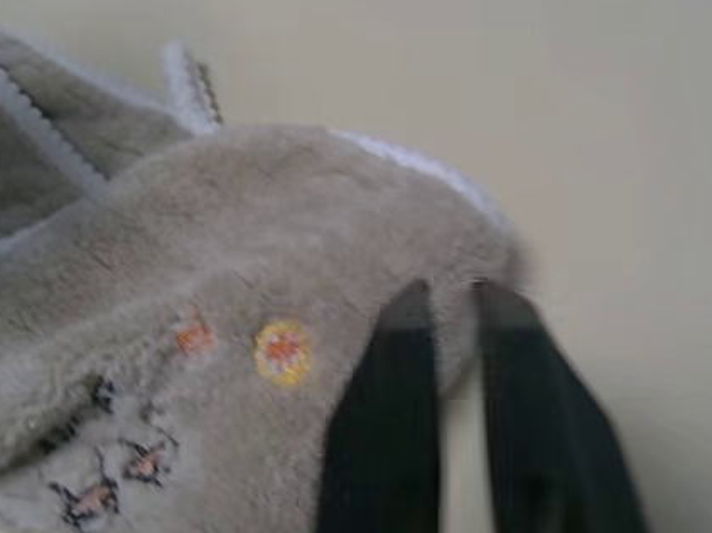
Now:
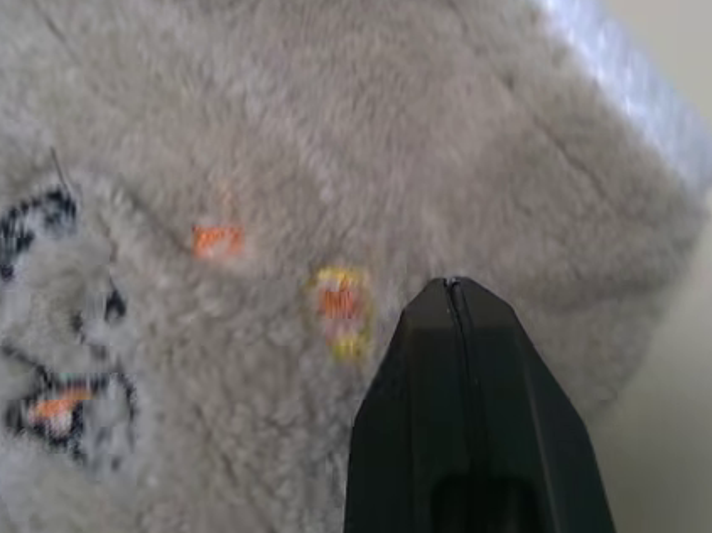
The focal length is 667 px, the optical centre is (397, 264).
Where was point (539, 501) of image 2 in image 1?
on the gripper
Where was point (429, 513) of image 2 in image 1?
on the gripper
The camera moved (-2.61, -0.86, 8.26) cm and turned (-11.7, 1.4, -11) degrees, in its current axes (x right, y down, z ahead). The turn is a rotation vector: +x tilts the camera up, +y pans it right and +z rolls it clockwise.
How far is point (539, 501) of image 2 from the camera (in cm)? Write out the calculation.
Same point in image 1: it moves with the camera, so can't triangulate
Depth by eye ≈ 7.8 cm
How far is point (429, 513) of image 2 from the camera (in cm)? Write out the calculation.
Same point in image 1: it moves with the camera, so can't triangulate
Depth by eye ≈ 7.8 cm
